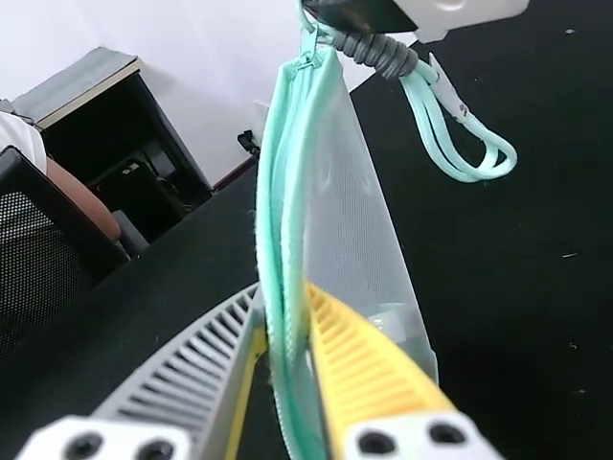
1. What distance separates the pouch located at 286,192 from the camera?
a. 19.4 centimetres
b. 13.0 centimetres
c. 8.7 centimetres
b
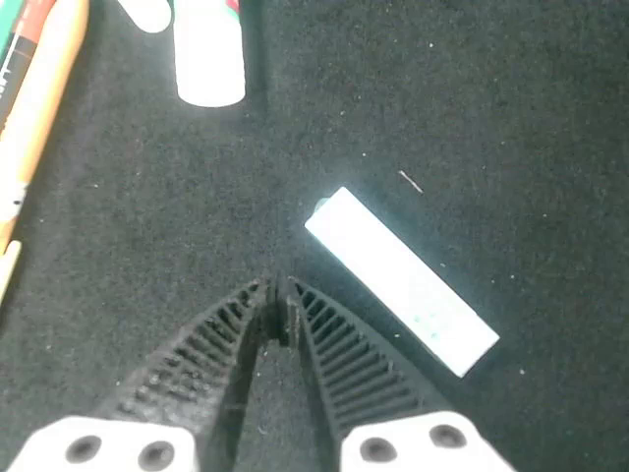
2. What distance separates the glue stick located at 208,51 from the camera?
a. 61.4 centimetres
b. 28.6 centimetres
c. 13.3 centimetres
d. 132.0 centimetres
c
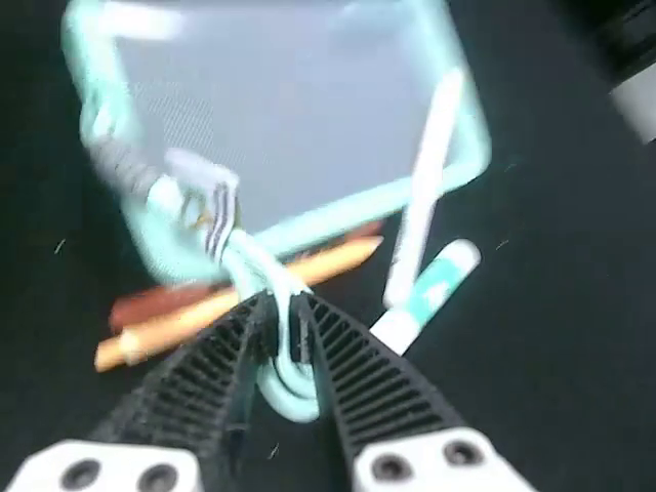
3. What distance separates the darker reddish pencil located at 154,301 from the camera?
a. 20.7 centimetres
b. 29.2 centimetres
a
